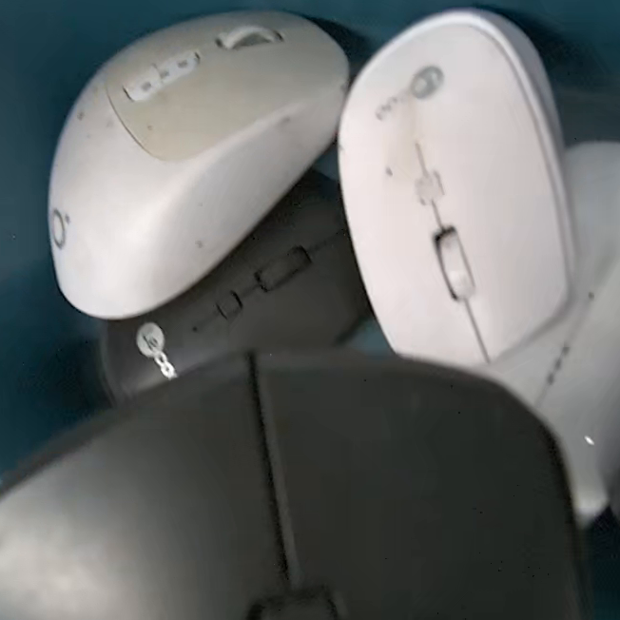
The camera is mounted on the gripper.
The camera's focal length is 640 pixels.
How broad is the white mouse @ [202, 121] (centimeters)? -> 6.1
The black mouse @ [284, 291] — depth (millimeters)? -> 195
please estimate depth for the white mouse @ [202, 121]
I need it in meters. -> 0.172
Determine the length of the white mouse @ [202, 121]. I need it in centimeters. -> 10.1
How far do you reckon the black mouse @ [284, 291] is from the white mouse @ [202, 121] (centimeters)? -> 5.0
